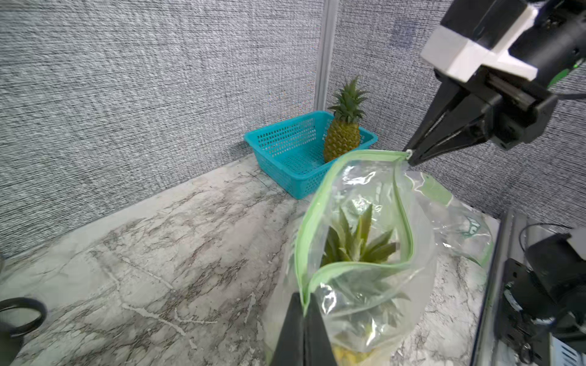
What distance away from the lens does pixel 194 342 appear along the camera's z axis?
0.314 meters

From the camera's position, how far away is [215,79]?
58.0 centimetres

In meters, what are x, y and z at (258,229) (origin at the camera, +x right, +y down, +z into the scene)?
(-0.095, 0.094, 0.473)

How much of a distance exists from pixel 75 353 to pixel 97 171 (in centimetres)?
35.3

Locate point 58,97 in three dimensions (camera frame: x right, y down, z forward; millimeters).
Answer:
(-464, -160, 394)

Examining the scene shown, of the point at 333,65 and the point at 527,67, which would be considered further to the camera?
the point at 333,65

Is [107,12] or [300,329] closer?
[300,329]

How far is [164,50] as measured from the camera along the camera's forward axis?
0.480 metres

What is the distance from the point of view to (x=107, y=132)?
0.467 meters

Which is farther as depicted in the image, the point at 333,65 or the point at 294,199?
the point at 333,65

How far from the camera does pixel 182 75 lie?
525 mm

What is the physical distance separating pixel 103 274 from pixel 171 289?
130mm

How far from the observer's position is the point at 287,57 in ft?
2.321

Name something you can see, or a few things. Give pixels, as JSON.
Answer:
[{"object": "green zip strip", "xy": [356, 267]}]

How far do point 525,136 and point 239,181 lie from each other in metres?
0.549

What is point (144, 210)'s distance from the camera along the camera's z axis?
482 millimetres

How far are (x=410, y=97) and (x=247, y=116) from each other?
53.3 centimetres

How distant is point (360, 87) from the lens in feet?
2.447
